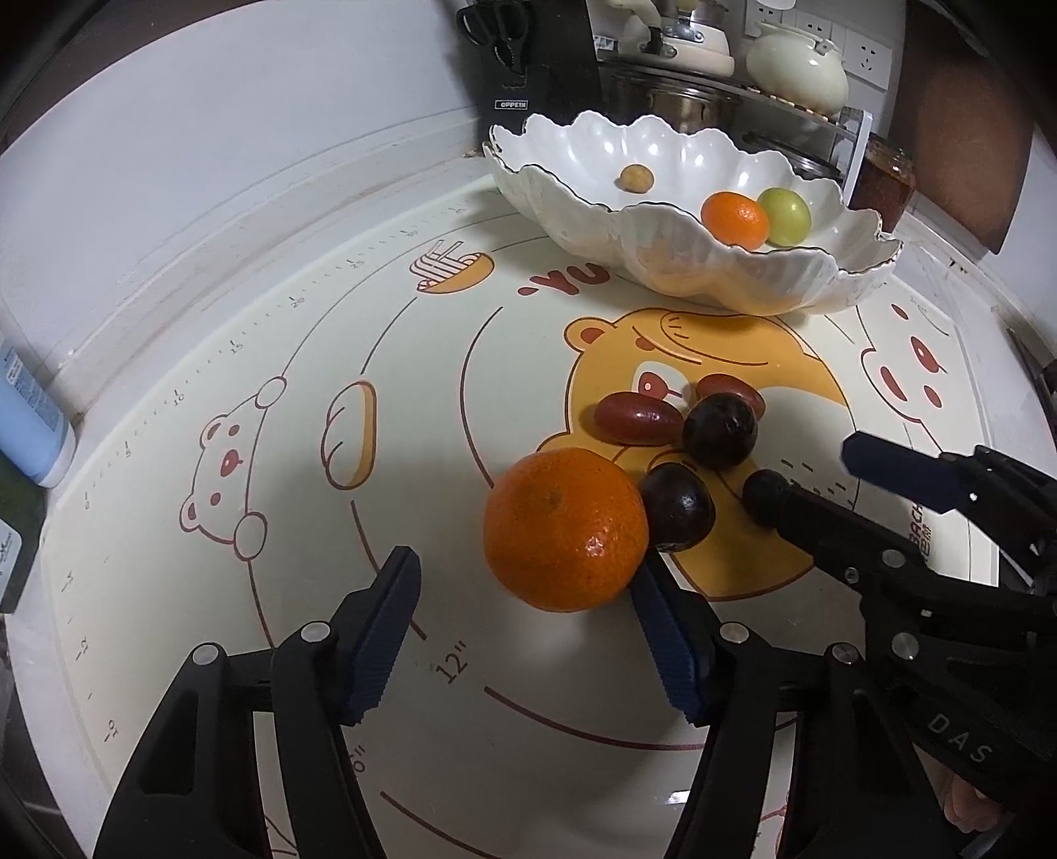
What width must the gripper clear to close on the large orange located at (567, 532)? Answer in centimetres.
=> The large orange located at (567, 532): about 4.3 centimetres.
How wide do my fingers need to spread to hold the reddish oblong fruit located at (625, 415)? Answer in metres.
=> That'd be about 0.019 metres.
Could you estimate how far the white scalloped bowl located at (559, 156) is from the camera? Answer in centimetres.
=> It's about 26.2 centimetres away.
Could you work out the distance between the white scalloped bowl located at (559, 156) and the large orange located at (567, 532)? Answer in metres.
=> The distance is about 0.304 metres.
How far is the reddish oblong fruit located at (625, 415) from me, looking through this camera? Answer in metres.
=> Looks like 0.141 metres.
